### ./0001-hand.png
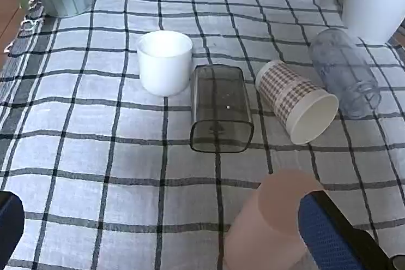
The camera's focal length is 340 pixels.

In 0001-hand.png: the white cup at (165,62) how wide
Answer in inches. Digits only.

2.5

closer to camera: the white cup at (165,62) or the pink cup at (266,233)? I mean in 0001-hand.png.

pink cup

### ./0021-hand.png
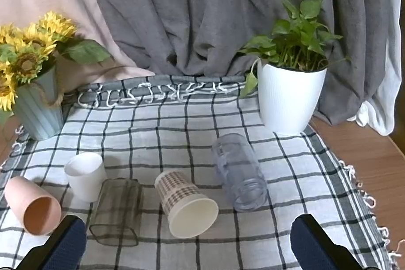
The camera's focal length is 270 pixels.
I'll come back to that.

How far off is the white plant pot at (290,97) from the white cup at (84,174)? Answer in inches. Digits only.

15.0

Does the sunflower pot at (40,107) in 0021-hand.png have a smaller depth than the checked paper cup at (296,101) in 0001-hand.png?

No

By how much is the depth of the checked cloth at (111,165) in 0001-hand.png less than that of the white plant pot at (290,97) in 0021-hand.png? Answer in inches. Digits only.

4.6

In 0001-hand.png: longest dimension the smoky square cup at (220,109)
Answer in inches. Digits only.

4.1

